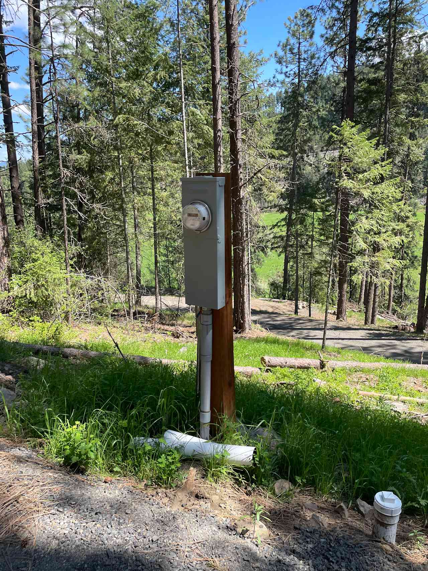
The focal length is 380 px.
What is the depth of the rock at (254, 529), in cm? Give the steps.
Endpoints: (234, 525), (269, 530)
Real size ≈ 19.1 cm
Size in the image = √((269 − 234)² + (530 − 525)²) = 35 px
Depth = focal length × real size ÷ size in the image = 380 × 19.1 ÷ 35 = 207.4 cm
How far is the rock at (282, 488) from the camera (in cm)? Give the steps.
Endpoints: (273, 487), (292, 487)
Real size ≈ 12.4 cm
Size in the image = 292 − 273 = 19 px
Depth = focal length × real size ÷ size in the image = 380 × 12.4 ÷ 19 = 248.0 cm
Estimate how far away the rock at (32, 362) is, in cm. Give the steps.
Endpoints: (22, 360), (45, 364)
Real size ≈ 27.1 cm
Size in the image = √((45 − 22)² + (364 − 360)²) = 23 px
Depth = focal length × real size ÷ size in the image = 380 × 27.1 ÷ 23 = 447.7 cm
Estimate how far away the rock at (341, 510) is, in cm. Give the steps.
Endpoints: (336, 505), (348, 518)
Real size ≈ 10.4 cm
Size in the image = √((348 − 336)² + (518 − 505)²) = 18 px
Depth = focal length × real size ÷ size in the image = 380 × 10.4 ÷ 18 = 219.6 cm
